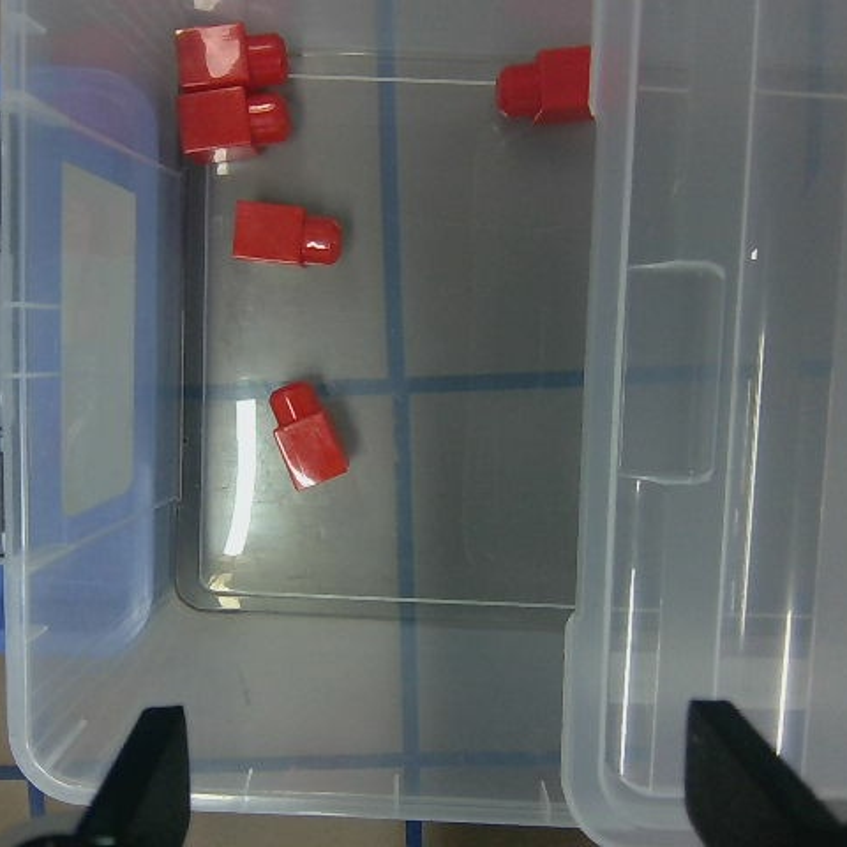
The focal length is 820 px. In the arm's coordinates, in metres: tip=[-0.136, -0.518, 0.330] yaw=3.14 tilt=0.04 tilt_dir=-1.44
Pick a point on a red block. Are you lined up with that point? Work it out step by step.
Red block: pixel (311, 449)
Where the gripper would land: (397, 483)
Error right in the picture: about -0.047 m
Error up in the picture: about 0.025 m
Picture right, in the arm's axes = (cos(yaw), sin(yaw)) = (cos(3.14), sin(3.14)) = (-1.000, 0.002)
Picture up, in the arm's axes = (-sin(yaw), cos(yaw)) = (-0.002, -1.000)
Move = error right * picture right + error up * picture up = -0.047 * (-1.000, 0.002) + 0.025 * (-0.002, -1.000) = (0.047, -0.025) m
New position = tip + move = (-0.136, -0.518) + (0.047, -0.025) = (-0.089, -0.543) m
Length of the move = sqrt(0.047^2 + (-0.025)^2) = 0.053 m
Lined up (within 0.02 m)? 0.053 >= 0.02, so no
